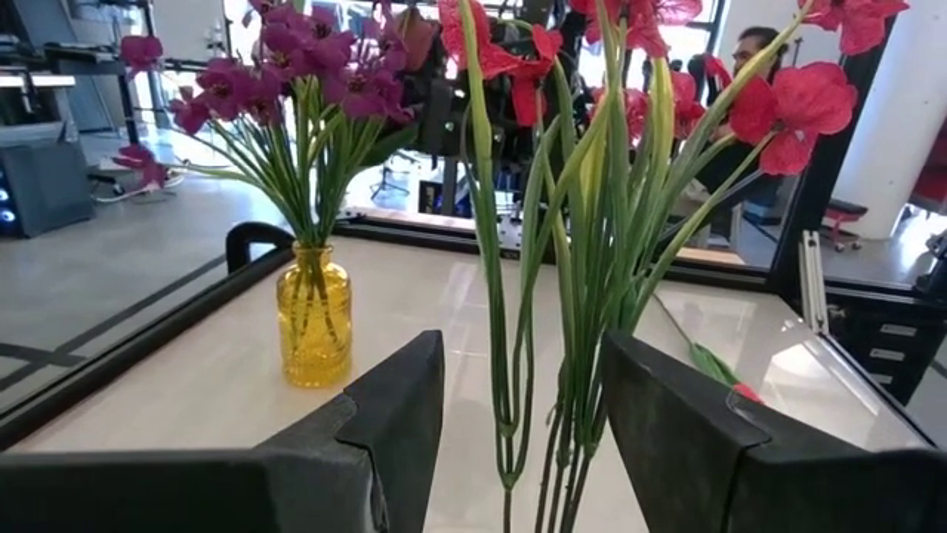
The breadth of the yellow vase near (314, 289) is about 6 cm.
